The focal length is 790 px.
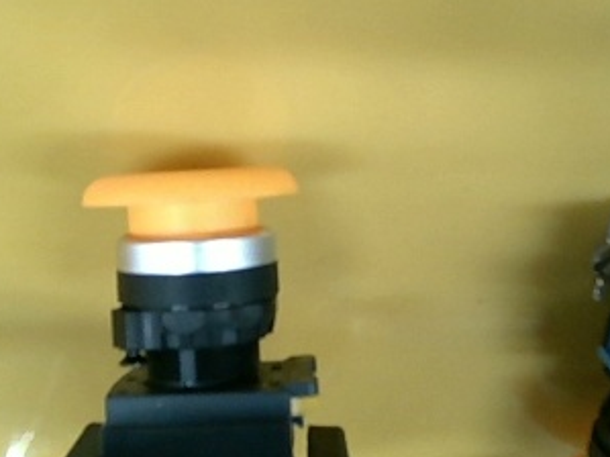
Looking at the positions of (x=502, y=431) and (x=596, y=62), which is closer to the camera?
(x=596, y=62)

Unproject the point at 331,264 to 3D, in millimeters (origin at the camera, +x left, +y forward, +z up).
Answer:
(-6, 178, -8)

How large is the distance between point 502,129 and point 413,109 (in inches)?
0.79

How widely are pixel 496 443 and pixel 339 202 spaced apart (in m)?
0.081

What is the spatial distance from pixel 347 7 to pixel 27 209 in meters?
0.079

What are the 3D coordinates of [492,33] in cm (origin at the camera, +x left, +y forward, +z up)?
(-3.7, 15.6, 3.9)

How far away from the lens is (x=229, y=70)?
6.10 inches

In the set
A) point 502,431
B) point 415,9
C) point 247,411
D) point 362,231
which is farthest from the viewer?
point 502,431

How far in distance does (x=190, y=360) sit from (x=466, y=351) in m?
0.081

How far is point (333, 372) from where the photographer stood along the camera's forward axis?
191mm

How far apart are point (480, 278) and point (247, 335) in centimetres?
6.7

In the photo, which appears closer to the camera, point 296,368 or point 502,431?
point 296,368

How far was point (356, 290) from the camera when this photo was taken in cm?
18.1

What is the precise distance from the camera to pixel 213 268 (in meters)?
0.134

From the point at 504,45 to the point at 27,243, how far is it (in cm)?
10.8

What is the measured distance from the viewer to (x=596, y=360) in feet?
0.647

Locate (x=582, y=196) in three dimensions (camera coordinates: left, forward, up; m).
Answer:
(-0.061, 0.175, 0.007)

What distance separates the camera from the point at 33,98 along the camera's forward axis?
154 mm

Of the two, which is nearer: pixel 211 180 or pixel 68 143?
pixel 211 180

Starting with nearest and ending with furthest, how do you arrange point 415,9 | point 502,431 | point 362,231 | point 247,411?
1. point 247,411
2. point 415,9
3. point 362,231
4. point 502,431

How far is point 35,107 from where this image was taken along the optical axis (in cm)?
15.5

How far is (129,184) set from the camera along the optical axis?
0.138 m

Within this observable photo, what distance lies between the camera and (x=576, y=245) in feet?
0.594
